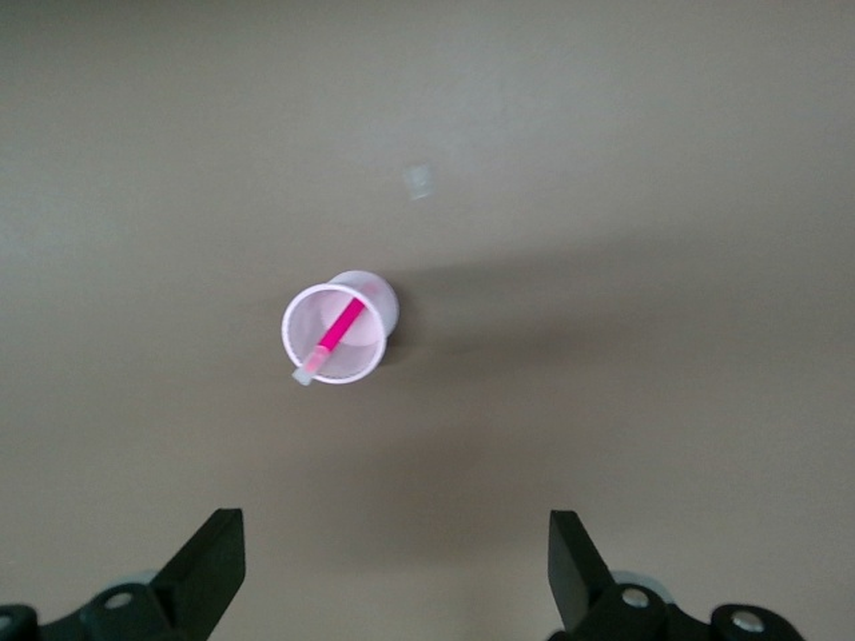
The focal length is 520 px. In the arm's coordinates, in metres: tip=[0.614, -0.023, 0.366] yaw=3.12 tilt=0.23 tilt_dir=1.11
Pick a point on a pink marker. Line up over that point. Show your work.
Pink marker: at (327, 343)
Spot straight below the gripper: (457, 279)
Error right in the image ≈ -0.112 m
Error up in the image ≈ -0.040 m
Image right, in the arm's axes = (cos(yaw), sin(yaw)) = (cos(3.12), sin(3.12)) = (-1.000, 0.022)
Image up, in the arm's axes = (-sin(yaw), cos(yaw)) = (-0.022, -1.000)
Move = error right * image right + error up * image up = -0.112 * (-1.000, 0.022) + (-0.040) * (-0.022, -1.000) = (0.113, 0.038) m
Goal = tip + move = (0.614, -0.023) + (0.113, 0.038) = (0.727, 0.015) m
Distance to move = sqrt(0.113^2 + 0.038^2) = 0.119 m
Lined up to begin with (within 0.02 m)? 0.119 >= 0.02, so no
